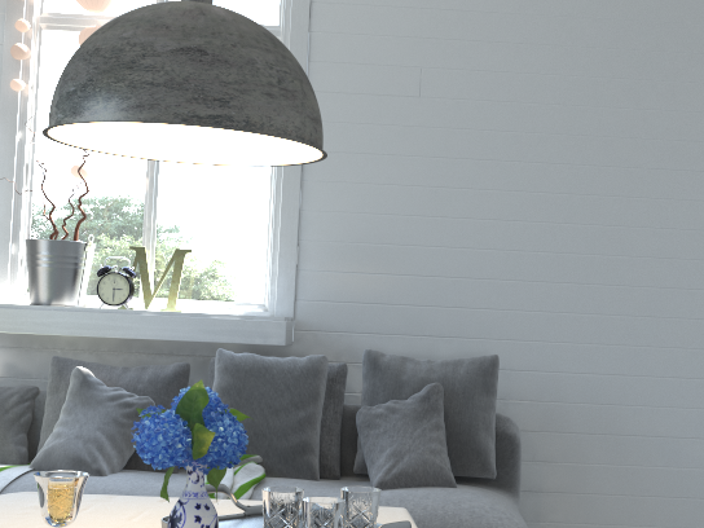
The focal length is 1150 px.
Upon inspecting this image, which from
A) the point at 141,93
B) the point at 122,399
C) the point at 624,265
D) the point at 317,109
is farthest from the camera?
the point at 624,265

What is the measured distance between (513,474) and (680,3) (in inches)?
98.3

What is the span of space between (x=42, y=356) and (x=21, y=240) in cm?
58

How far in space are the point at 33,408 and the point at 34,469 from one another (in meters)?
0.51

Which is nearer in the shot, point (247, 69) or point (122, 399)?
point (247, 69)

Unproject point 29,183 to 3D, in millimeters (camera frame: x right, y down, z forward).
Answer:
(-1579, -396, 5864)

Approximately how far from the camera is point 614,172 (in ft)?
18.5

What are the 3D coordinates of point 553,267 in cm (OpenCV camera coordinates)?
(100, 2, 563)

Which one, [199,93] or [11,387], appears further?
[11,387]

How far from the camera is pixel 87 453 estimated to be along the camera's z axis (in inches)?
190

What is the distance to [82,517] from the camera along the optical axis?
288 centimetres

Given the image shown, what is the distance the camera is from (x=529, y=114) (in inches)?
223

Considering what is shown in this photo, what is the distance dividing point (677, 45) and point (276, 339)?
246cm

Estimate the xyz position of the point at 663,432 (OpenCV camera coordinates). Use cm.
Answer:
(154, 84, 555)

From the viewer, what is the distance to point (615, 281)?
561cm

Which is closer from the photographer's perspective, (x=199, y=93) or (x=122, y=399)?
(x=199, y=93)

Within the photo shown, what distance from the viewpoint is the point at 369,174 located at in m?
5.71

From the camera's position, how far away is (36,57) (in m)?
5.90

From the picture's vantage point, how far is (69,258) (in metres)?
5.54

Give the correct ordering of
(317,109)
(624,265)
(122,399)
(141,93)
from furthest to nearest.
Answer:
(624,265), (122,399), (317,109), (141,93)

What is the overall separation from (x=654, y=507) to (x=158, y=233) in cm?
281

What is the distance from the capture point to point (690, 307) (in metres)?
5.58

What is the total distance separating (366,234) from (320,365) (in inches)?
33.1
